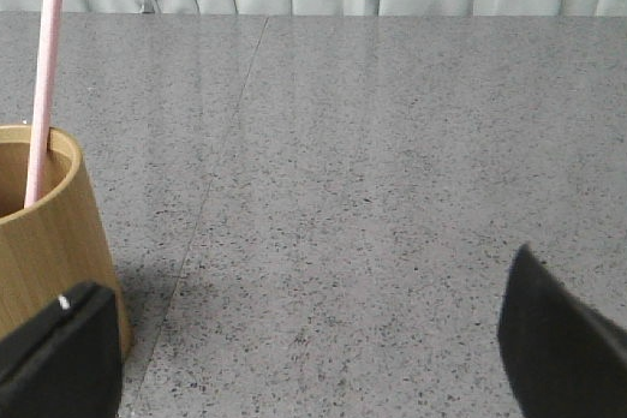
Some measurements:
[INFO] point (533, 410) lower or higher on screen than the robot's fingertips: lower
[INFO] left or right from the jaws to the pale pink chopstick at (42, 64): left
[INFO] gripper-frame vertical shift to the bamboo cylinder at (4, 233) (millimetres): down by 43
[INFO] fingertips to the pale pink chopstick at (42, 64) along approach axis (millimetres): 177
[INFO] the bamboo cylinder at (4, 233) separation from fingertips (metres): 0.17
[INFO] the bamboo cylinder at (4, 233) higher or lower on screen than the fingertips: higher
